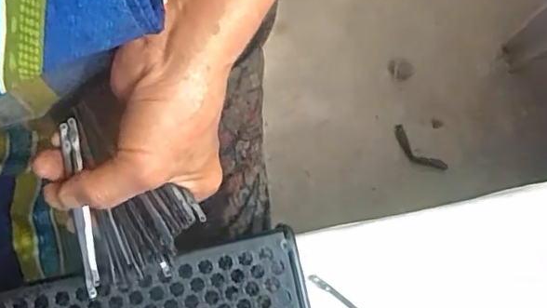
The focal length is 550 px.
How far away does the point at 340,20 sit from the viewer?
3.343 feet

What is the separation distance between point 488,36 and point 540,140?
206 mm

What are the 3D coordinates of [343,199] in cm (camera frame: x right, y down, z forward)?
(11.8, 7.9, 97.1)

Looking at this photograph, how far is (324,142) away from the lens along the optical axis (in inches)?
38.95

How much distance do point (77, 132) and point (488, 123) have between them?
0.855 meters

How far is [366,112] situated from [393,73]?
0.288 feet

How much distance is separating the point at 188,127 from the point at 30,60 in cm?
8.5

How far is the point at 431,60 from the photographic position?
1.025 meters

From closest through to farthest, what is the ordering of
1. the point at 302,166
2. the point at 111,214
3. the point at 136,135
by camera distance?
the point at 136,135 < the point at 111,214 < the point at 302,166

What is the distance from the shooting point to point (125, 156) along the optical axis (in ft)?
0.863

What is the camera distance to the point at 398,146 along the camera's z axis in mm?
1000

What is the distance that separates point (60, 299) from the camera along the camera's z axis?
12.01 inches

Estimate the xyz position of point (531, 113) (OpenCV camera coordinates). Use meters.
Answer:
(0.440, -0.069, 0.993)

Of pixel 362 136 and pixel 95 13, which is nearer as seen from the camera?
pixel 95 13

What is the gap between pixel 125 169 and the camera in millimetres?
262

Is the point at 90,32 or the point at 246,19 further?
the point at 246,19

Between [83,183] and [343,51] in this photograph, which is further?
[343,51]

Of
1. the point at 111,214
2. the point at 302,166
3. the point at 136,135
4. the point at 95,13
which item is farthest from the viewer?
the point at 302,166

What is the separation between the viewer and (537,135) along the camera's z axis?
980mm

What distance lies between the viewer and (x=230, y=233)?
45.1 centimetres

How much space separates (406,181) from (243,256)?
70.7 cm

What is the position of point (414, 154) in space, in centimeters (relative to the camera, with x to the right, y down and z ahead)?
(24.3, 0.1, 99.5)

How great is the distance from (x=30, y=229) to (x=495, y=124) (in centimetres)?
82.3
